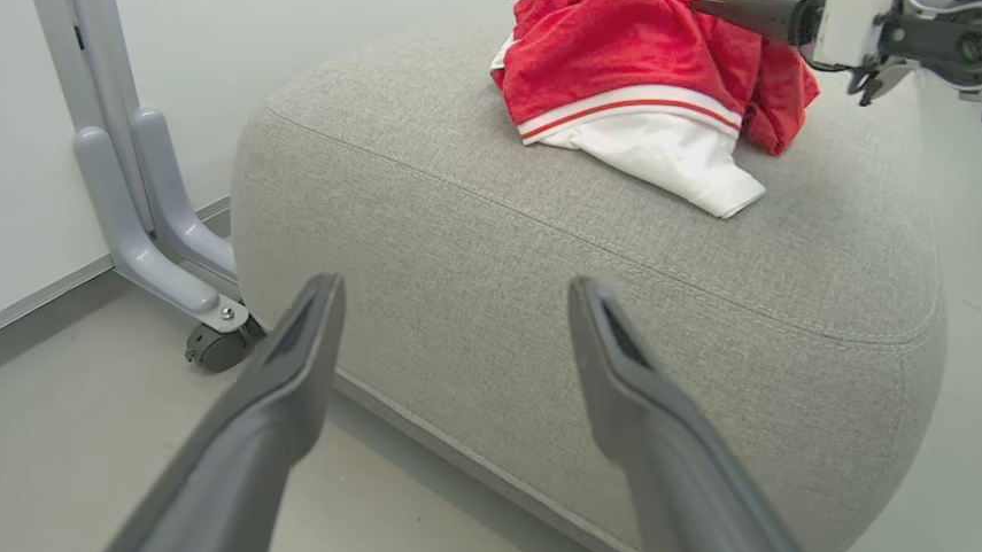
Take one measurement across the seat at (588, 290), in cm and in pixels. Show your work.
Real size ≈ 52.9 cm
Opposite edges: (232, 216), (943, 365)
Size in the image = √((943 - 232)² + (365 - 216)²) = 726 px
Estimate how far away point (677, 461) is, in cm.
7.1
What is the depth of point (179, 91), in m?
0.685
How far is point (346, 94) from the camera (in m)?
0.463
